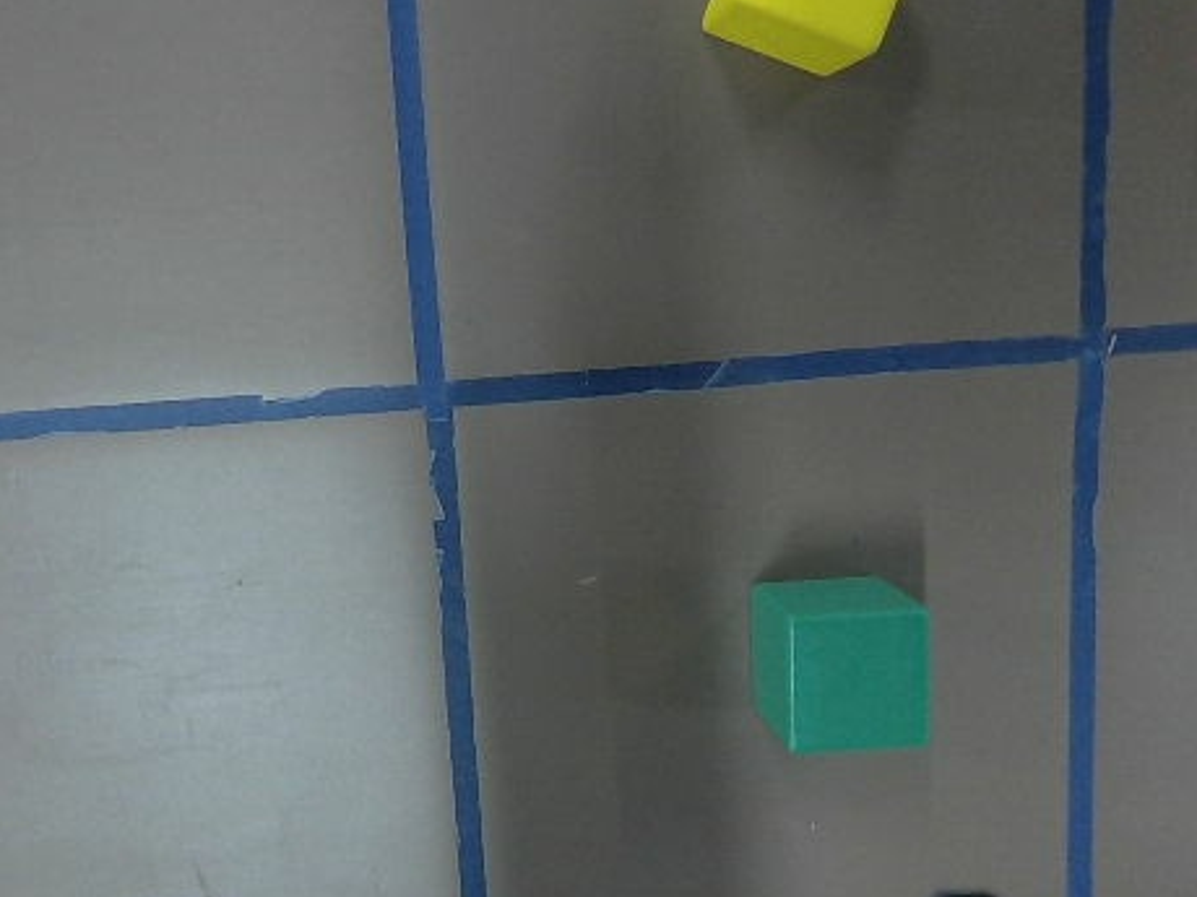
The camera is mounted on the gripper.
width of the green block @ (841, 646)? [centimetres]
About 6.1 centimetres, judging by the image.
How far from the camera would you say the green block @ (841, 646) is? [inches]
The camera is 16.2 inches from the green block @ (841, 646).
